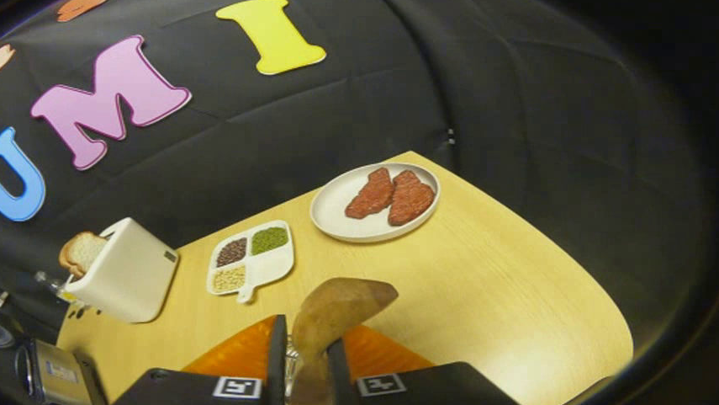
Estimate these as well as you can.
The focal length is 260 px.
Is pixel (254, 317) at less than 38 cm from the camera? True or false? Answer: True.
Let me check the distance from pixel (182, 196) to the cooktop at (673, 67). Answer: No cooktop in view.
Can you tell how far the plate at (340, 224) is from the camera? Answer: Approx. 34.6 cm.
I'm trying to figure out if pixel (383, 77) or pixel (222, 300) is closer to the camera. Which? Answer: Pixel (222, 300).
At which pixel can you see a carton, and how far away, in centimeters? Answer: Not in frame.
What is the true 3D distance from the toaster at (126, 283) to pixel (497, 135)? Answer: Approx. 89.1 cm.
